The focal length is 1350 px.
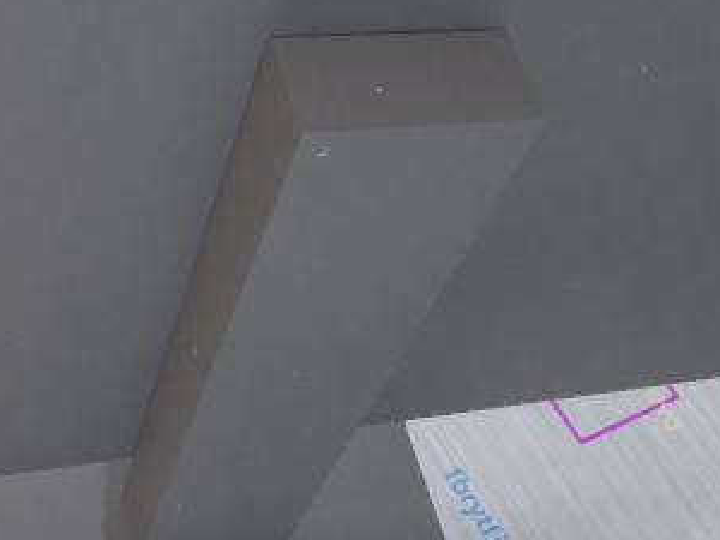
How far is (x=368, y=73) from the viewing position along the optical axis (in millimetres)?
282

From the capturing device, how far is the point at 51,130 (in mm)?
285

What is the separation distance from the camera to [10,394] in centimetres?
37.4

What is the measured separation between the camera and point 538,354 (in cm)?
45.6

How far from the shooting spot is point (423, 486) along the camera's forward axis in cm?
54.6

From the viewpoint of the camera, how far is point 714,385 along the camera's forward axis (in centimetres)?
63.5

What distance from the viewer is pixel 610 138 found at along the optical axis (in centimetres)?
35.5

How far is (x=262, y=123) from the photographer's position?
289 mm
